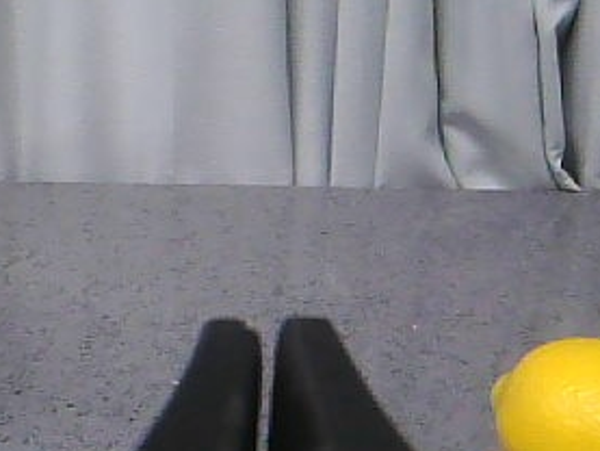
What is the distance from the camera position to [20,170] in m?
0.756

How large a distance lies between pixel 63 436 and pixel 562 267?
32.8 centimetres

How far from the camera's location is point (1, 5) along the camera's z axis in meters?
0.705

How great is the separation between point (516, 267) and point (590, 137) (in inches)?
5.73

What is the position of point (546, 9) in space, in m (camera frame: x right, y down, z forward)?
(0.163, -0.142, 0.698)

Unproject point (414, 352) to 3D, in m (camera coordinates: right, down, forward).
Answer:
(0.059, 0.065, 0.568)

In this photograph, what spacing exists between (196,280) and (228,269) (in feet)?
0.081

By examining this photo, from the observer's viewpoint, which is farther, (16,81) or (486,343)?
(16,81)

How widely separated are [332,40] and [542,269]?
0.687 ft

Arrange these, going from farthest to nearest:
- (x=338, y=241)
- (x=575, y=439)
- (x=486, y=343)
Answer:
(x=338, y=241) > (x=486, y=343) > (x=575, y=439)

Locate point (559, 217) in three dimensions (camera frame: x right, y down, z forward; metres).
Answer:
(0.176, -0.006, 0.738)

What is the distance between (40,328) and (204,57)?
24.0 cm

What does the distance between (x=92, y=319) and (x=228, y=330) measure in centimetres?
48.2

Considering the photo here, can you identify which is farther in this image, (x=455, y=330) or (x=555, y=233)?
(x=555, y=233)

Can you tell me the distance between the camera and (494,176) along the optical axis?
0.781 meters

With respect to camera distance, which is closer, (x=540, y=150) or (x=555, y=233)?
(x=555, y=233)

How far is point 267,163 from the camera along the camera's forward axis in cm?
75.9

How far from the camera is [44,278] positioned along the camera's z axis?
620 millimetres

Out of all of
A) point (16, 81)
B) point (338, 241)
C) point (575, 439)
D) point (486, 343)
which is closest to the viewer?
point (575, 439)

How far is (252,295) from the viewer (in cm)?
61.5

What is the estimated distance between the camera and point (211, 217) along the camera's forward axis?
709 millimetres

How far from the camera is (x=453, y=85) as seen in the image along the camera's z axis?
0.752 m

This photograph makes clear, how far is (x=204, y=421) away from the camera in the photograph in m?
0.092
